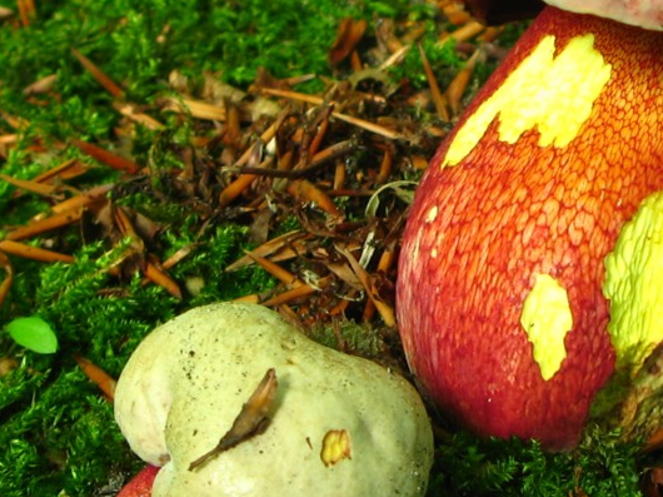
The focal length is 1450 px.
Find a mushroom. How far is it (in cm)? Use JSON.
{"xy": [265, 453], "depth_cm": 24.9}
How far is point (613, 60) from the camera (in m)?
0.282
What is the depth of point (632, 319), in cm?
29.1
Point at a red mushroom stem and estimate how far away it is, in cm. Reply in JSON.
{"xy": [584, 225], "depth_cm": 28.0}
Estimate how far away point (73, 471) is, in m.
0.298
